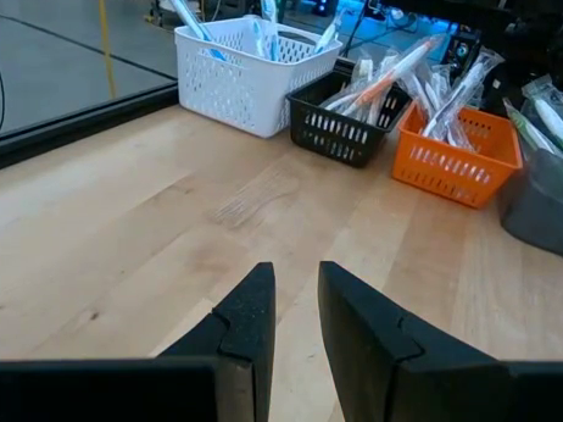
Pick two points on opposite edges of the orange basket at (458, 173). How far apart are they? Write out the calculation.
Real span ≈ 10.0 cm
Edges: (400, 136), (513, 170)
Apparent span = √((513 - 400)² + (170 - 136)²) = 118 px
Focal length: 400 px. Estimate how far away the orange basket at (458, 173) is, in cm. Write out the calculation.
Depth = focal length × real span / apparent span = 400 × 10.0 / 118 = 33.9 cm
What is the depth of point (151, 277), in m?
0.25
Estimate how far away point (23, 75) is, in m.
2.67
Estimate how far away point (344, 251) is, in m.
0.30
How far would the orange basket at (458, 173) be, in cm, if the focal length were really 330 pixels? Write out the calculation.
Depth = focal length × real span / apparent span = 330 × 10.0 / 118 = 28.0 cm
